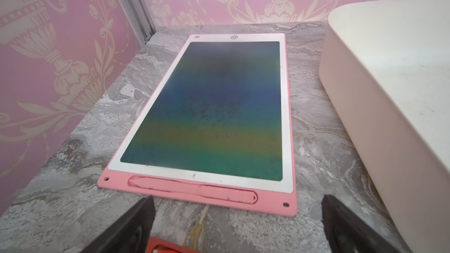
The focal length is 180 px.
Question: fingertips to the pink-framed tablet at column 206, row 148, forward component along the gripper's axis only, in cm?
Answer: 8.3 centimetres

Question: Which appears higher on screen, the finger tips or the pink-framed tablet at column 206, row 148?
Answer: the pink-framed tablet at column 206, row 148

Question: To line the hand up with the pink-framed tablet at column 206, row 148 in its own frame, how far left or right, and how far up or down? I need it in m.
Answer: 0.033 metres left, then 0.033 metres down

